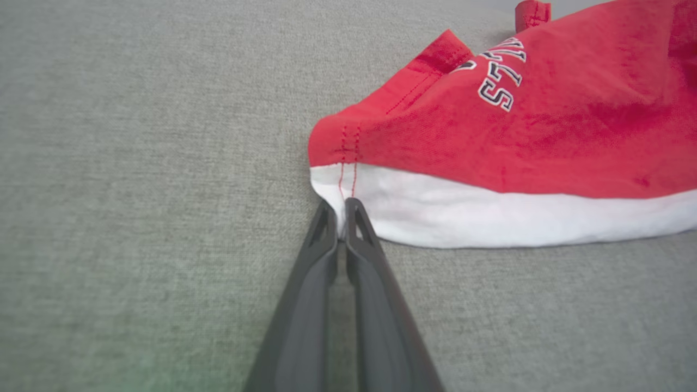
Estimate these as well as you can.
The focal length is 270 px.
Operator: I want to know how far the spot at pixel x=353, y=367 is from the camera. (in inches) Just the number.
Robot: 3.0
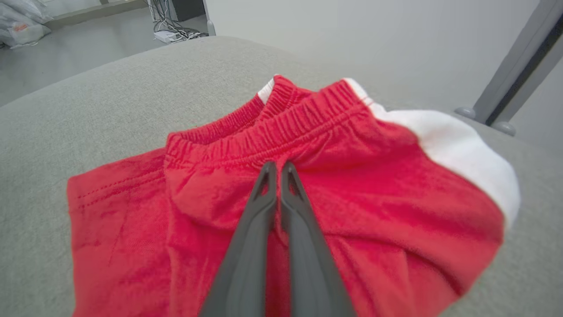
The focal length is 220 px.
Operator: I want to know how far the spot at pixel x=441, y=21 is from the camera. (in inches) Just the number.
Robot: 15.1
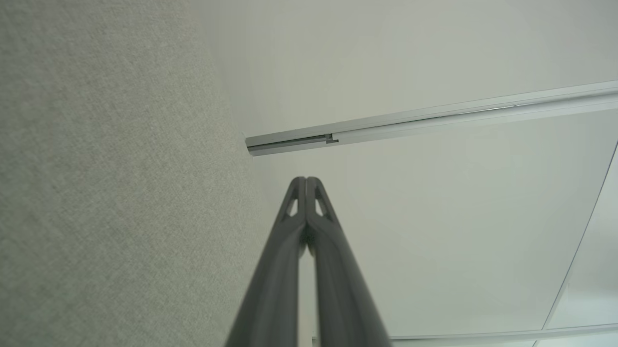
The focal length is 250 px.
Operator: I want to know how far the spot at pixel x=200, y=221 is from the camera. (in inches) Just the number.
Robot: 9.7
